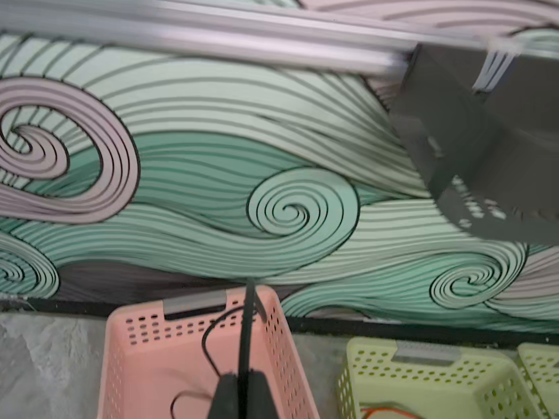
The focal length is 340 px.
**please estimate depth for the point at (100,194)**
368 millimeters.

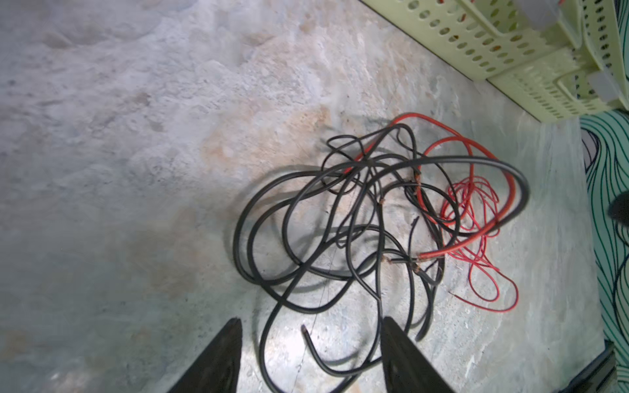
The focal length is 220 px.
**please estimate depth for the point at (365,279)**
163 millimeters.

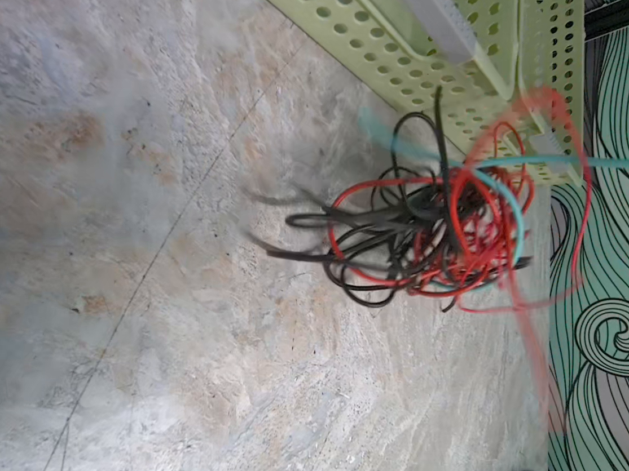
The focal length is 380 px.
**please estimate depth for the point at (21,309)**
133 millimeters.

